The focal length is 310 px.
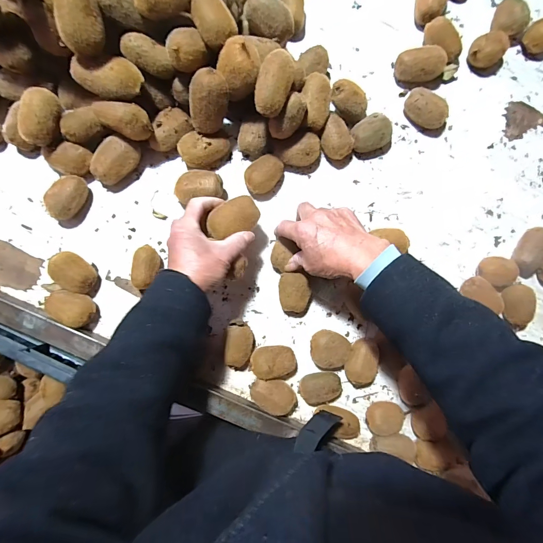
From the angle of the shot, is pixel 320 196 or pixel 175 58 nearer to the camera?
pixel 175 58

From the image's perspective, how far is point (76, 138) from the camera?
1.458 feet

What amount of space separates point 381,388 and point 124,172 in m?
0.52

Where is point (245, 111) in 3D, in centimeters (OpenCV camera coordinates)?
(-3.9, -24.4, 47.8)

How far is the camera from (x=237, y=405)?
0.44 metres

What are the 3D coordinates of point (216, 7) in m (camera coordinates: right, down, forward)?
(-0.070, -0.333, 0.396)

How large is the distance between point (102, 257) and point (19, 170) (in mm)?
185

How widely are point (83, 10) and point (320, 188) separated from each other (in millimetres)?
366

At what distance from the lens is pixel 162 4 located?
15.05 inches

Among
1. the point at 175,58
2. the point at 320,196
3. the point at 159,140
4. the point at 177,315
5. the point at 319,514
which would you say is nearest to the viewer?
the point at 319,514

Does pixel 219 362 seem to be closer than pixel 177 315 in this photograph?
No

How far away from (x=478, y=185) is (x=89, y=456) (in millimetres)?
640

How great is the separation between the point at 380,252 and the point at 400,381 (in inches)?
10.07

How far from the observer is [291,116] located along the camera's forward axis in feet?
1.41

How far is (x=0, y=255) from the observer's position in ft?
1.55

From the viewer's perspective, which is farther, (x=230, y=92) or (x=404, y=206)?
(x=404, y=206)

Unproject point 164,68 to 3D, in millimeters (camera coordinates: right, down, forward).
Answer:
(-144, -273, 423)

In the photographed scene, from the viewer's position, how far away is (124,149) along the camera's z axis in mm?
451

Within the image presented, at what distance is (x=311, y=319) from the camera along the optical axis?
0.49 metres

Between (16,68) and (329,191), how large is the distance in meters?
0.47

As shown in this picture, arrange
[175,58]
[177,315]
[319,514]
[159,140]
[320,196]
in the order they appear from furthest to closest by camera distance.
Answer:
[320,196] > [159,140] > [175,58] > [177,315] > [319,514]

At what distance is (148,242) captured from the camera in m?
0.48

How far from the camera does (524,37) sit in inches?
21.24
